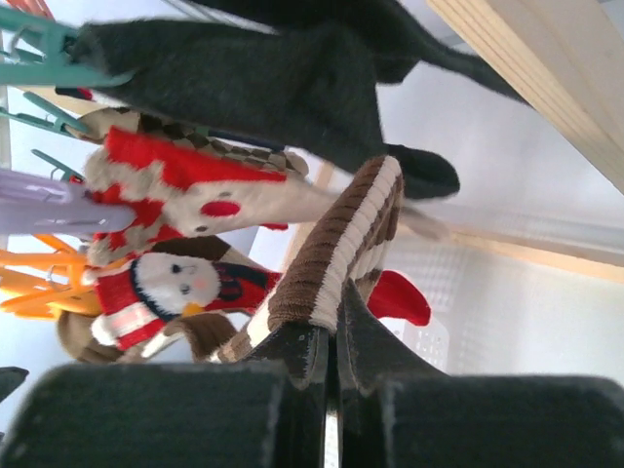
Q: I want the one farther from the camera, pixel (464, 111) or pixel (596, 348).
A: pixel (464, 111)
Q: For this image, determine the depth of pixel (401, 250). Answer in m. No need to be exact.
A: approx. 0.55 m
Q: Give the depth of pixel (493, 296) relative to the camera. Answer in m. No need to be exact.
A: approx. 0.41 m
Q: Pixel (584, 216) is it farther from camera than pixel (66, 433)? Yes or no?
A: yes
